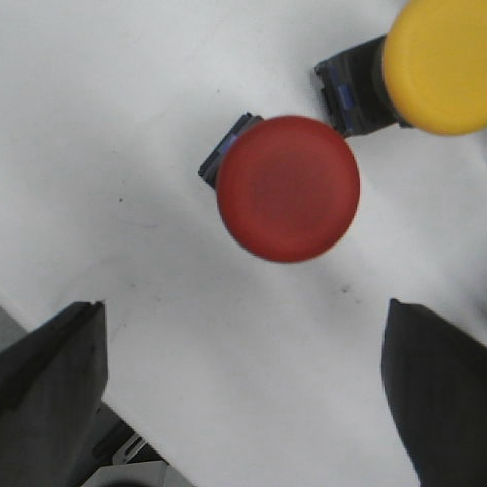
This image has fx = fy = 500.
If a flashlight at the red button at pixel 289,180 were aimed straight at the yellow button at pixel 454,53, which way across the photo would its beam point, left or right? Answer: Right.
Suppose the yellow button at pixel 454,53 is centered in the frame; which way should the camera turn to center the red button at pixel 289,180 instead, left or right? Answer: Left.
